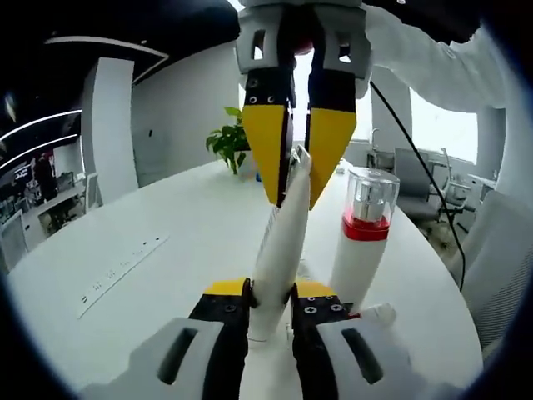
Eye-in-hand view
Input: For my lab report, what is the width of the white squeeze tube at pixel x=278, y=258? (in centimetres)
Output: 1.9 cm.
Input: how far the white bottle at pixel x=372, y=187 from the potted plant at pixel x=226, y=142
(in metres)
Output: 0.791 m.
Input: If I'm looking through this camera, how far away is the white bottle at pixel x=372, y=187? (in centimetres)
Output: 10.6 cm.
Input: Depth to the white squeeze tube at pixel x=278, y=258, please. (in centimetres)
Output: 8.0 cm.
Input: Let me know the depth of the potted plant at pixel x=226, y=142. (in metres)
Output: 0.799 m.
